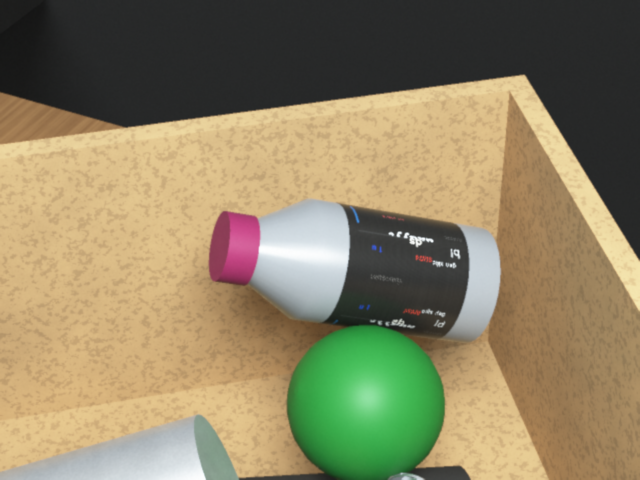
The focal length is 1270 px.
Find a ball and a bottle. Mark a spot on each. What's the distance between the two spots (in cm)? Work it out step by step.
Ball: pixel (365, 404), depth ≈ 50.2 cm
Bottle: pixel (362, 268), depth ≈ 52.5 cm
Offset across the image ≈ 5.3 cm
Depth offset = 52.5 − 50.2 = 2.3 cm
Distance = √(offset across the image² + depth offset²) = √(5.3² + 2.3²) = 5.8 cm
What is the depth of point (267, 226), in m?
0.527
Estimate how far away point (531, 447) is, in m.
0.654
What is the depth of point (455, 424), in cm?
66.7
